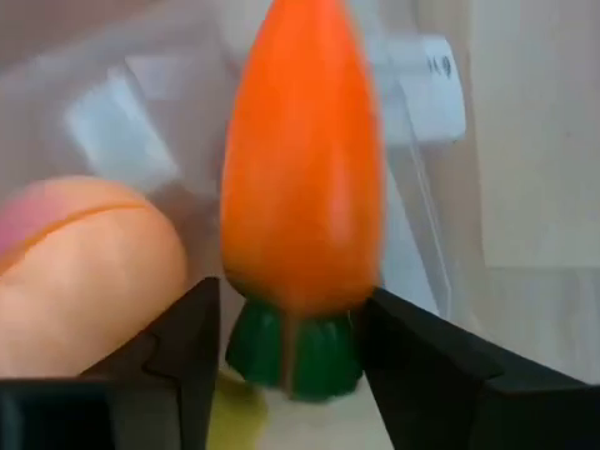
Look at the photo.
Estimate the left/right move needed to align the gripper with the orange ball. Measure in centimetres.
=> Left 4.6 centimetres.
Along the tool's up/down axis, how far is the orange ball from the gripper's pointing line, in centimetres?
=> Up 1.8 centimetres.
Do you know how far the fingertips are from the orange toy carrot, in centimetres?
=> 3.6 centimetres.
